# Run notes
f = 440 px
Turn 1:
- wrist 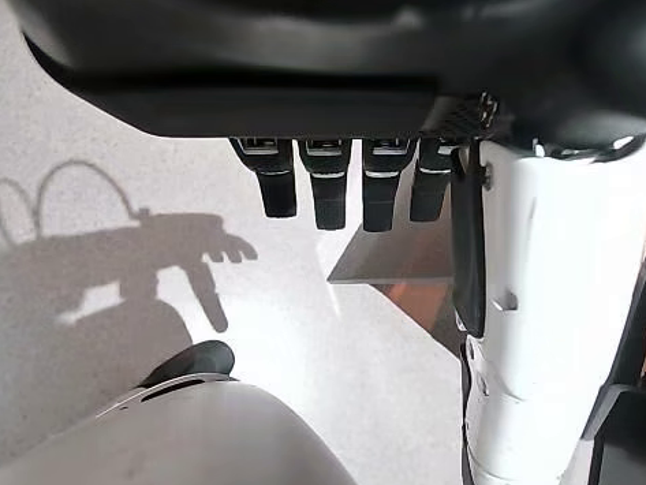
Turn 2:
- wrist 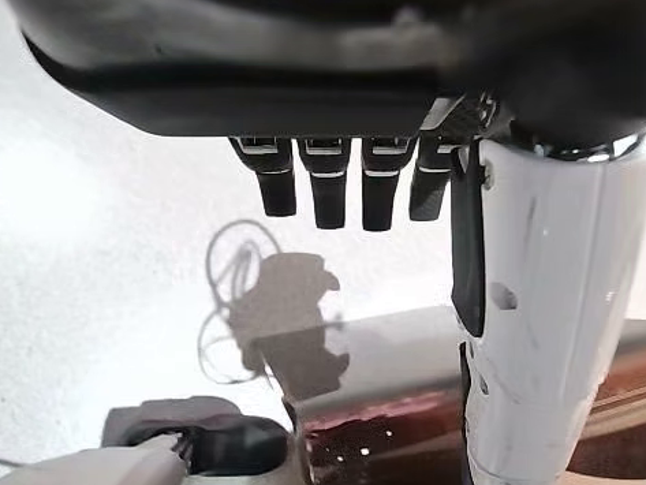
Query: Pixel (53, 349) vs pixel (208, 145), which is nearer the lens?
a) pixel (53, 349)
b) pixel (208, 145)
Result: a) pixel (53, 349)
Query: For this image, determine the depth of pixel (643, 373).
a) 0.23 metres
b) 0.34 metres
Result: a) 0.23 metres
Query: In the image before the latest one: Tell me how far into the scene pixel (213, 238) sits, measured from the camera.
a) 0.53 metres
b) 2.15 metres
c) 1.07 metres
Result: a) 0.53 metres
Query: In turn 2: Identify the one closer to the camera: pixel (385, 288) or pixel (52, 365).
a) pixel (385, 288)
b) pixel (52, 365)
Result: b) pixel (52, 365)
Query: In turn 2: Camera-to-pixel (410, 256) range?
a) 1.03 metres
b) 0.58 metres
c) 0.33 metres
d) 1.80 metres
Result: b) 0.58 metres
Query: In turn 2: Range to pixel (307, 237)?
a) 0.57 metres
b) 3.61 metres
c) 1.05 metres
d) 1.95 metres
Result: a) 0.57 metres
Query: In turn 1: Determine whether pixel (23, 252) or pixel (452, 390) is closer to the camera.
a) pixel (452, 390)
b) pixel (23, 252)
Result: b) pixel (23, 252)
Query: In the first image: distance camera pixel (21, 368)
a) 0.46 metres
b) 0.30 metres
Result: a) 0.46 metres
